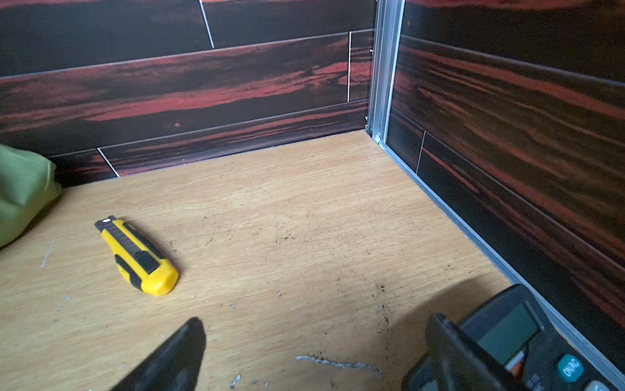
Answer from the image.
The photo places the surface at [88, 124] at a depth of 15 inches.
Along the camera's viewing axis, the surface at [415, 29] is 14 inches out.
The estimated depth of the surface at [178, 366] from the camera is 3 inches.
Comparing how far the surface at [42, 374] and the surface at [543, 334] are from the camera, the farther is the surface at [42, 374].
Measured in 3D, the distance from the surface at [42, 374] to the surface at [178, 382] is 8 inches.
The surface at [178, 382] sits 3 inches from the camera.
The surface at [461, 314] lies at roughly 8 inches from the camera.
